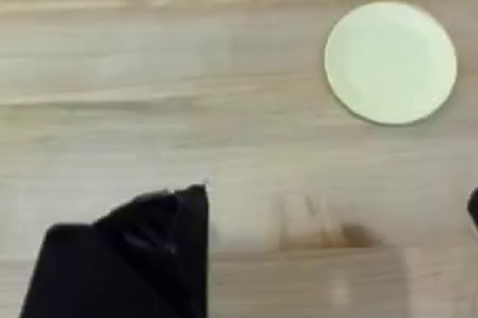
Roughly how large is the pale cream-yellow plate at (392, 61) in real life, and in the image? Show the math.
Actual size ≈ 11.4 cm
Edge pixels: (325, 63), (456, 63)
Size in the image = 456 − 325 = 131 px
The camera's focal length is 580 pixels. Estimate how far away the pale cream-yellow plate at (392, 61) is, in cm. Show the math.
Depth = focal length × actual size ÷ size in the image = 580 × 11.4 ÷ 131 = 50.5 cm
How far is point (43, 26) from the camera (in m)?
0.54
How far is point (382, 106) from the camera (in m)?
0.51
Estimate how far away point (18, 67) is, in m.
0.53
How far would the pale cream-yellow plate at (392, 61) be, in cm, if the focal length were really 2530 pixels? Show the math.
Depth = focal length × actual size ÷ size in the image = 2530 × 11.4 ÷ 131 = 220.2 cm
